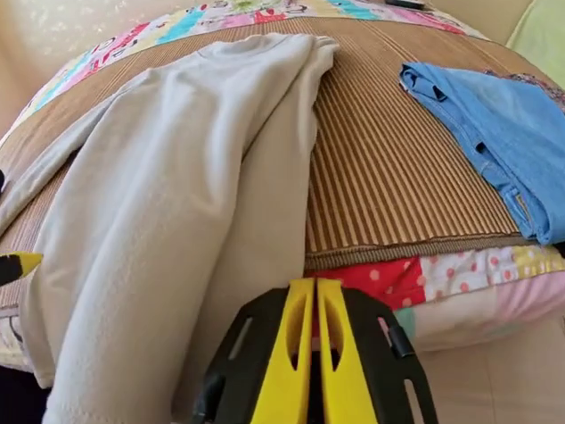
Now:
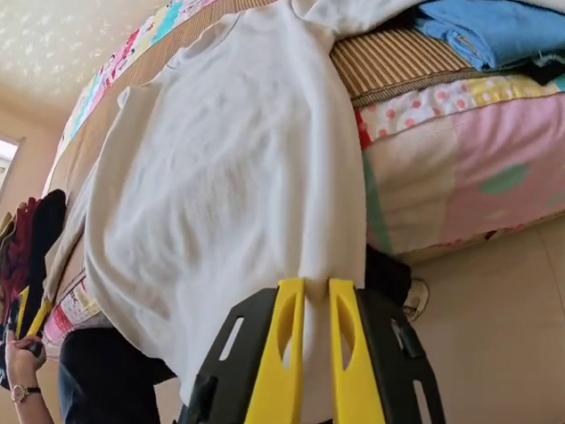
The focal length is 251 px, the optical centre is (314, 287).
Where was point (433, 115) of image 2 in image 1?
[485, 284]
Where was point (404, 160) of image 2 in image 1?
[448, 323]
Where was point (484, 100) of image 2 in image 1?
[524, 273]
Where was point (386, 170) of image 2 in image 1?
[429, 328]
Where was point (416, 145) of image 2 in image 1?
[463, 311]
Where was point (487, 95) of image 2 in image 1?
[528, 269]
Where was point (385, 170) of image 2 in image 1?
[429, 327]
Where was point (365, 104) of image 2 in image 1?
[428, 254]
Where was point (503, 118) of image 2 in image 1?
[532, 289]
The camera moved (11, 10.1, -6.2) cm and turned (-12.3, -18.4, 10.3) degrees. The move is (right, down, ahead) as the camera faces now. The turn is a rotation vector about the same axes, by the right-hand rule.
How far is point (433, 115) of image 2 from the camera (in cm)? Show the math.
Same point in image 1: (485, 284)
Lens distortion: too large to triangulate
Estimated depth ≈ 21.7 cm
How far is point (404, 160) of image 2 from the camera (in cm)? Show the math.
Same point in image 1: (448, 323)
Lens distortion: too large to triangulate
Estimated depth ≈ 24.7 cm
